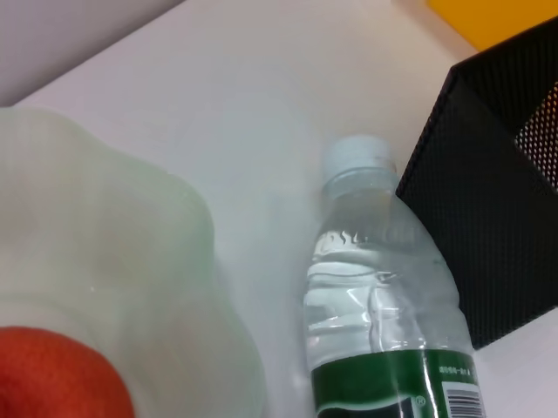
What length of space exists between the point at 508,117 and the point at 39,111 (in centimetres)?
18.8

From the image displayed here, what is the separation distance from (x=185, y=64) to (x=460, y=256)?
0.18 m

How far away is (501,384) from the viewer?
22.4 cm

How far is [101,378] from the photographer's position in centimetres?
19.3

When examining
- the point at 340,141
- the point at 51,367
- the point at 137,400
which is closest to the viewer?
the point at 51,367

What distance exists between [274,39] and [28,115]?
143 millimetres

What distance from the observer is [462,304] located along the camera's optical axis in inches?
8.72

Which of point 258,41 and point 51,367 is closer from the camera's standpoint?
point 51,367

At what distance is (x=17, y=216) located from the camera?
235 mm

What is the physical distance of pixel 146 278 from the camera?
223 millimetres

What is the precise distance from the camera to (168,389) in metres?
0.21

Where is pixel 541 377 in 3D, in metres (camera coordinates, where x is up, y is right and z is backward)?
(-0.070, 0.113, -0.225)

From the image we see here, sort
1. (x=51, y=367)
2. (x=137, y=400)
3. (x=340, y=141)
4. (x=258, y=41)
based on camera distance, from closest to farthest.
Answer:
1. (x=51, y=367)
2. (x=137, y=400)
3. (x=340, y=141)
4. (x=258, y=41)

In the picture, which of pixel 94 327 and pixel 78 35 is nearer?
pixel 94 327

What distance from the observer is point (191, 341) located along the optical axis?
0.670ft

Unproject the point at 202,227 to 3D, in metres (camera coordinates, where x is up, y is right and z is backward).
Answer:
(-0.006, -0.027, -0.201)

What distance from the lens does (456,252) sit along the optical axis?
20.5cm

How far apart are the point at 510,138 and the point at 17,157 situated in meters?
0.19

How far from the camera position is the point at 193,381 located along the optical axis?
0.20m

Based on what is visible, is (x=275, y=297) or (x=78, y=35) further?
(x=78, y=35)

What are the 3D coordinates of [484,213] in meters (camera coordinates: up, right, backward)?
(-0.001, 0.070, -0.179)

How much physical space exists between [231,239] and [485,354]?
0.401ft

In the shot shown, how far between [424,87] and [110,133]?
0.17 m
